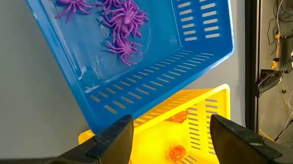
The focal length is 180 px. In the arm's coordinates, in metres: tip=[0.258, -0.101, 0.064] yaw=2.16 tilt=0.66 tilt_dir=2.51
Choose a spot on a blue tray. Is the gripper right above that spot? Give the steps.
Blue tray: pixel (144, 57)
Spot straight below the gripper: (153, 117)
Error right in the picture ≈ 0.028 m, after correcting for the viewing angle (in raw pixels, the point is left of the landing spot)
Error up in the picture ≈ 0.045 m
Picture right, in the arm's axes = (cos(yaw), sin(yaw)) = (cos(2.16), sin(2.16)) = (-0.556, 0.831)
Picture up, in the arm's axes = (-sin(yaw), cos(yaw)) = (-0.831, -0.556)
Move = error right * picture right + error up * picture up = 0.028 * (-0.556, 0.831) + 0.045 * (-0.831, -0.556) = (-0.053, -0.002) m
Target = tip + move = (0.258, -0.101) + (-0.053, -0.002) = (0.205, -0.103) m
Distance to move = sqrt((-0.053)^2 + (-0.002)^2) = 0.053 m
Lined up (within 0.02 m)? 0.053 >= 0.02, so no
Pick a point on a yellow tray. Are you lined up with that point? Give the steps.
Yellow tray: pixel (201, 133)
Spot straight below the gripper: (153, 117)
Error right in the picture ≈ 0.101 m
Error up in the picture ≈ -0.046 m
Picture right, in the arm's axes = (cos(yaw), sin(yaw)) = (cos(2.16), sin(2.16)) = (-0.556, 0.831)
Picture up, in the arm's axes = (-sin(yaw), cos(yaw)) = (-0.831, -0.556)
Move = error right * picture right + error up * picture up = 0.101 * (-0.556, 0.831) + (-0.046) * (-0.831, -0.556) = (-0.018, 0.110) m
Target = tip + move = (0.258, -0.101) + (-0.018, 0.110) = (0.240, 0.009) m
Distance to move = sqrt((-0.018)^2 + 0.110^2) = 0.111 m
Lined up (within 0.02 m)? 0.111 >= 0.02, so no
